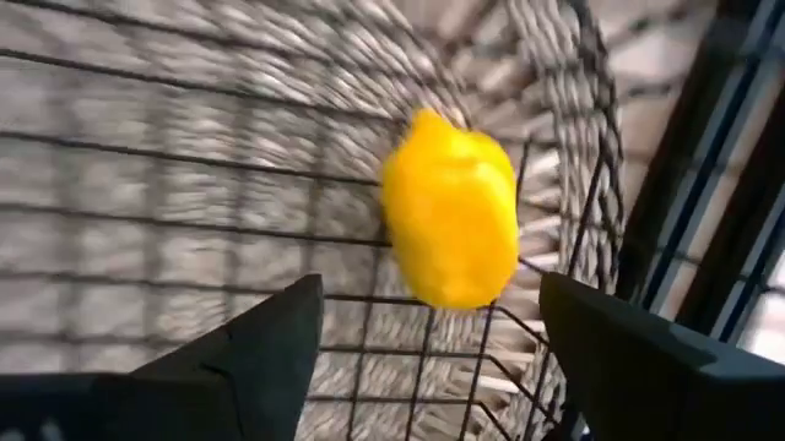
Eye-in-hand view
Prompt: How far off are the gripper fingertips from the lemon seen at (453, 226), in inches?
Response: 1.0

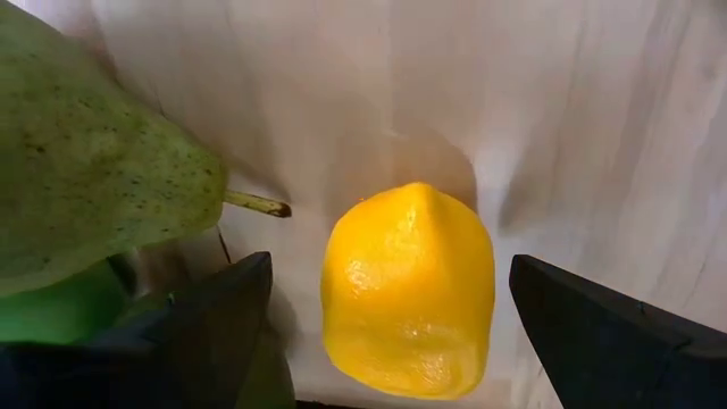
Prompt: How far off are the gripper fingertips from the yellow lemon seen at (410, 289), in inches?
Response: 0.7

